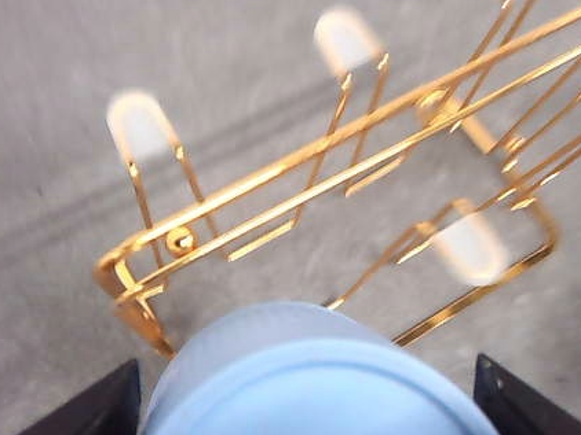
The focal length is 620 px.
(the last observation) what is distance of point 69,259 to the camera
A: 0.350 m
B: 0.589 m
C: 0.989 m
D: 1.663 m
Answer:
A
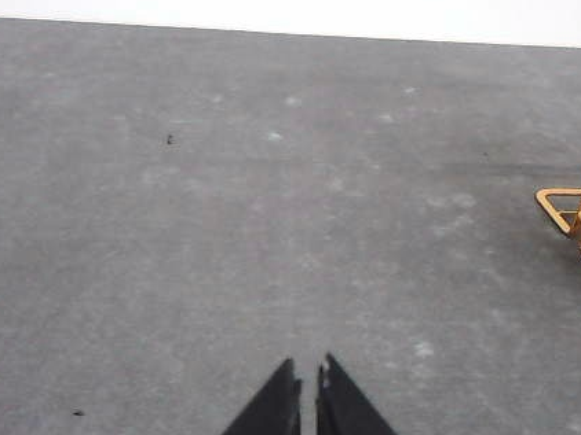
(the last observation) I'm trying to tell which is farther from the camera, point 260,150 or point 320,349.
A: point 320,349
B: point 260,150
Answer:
B
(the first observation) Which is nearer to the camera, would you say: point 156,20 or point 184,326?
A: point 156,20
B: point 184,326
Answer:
B
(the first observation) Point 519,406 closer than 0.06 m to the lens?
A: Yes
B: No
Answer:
B
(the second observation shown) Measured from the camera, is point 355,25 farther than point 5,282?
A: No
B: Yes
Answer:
B
